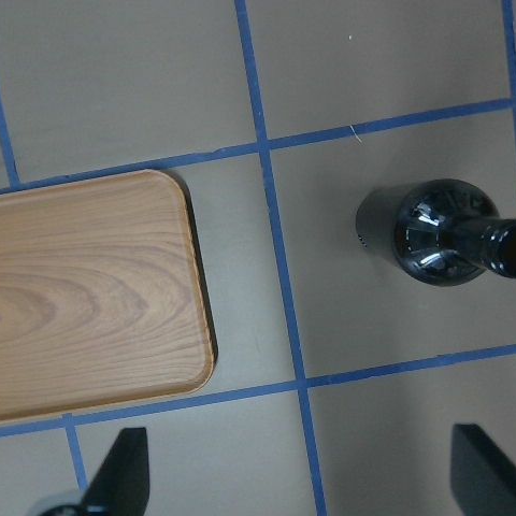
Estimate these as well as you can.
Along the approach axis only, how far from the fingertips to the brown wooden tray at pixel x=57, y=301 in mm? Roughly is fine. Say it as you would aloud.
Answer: Three hundred thirty-three millimetres
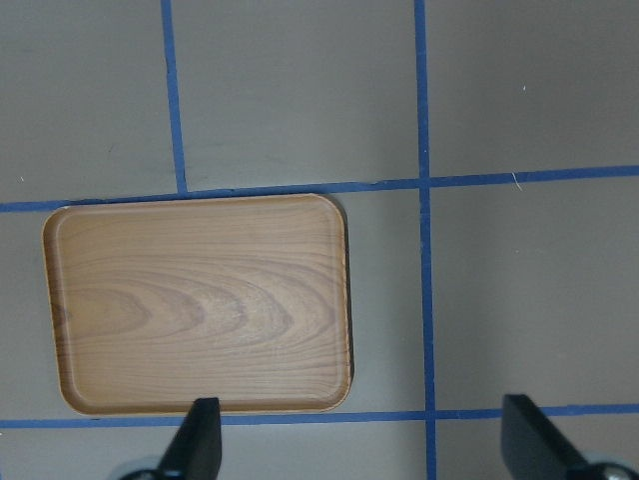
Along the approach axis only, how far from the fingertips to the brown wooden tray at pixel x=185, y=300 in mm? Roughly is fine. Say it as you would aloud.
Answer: Three hundred eighteen millimetres
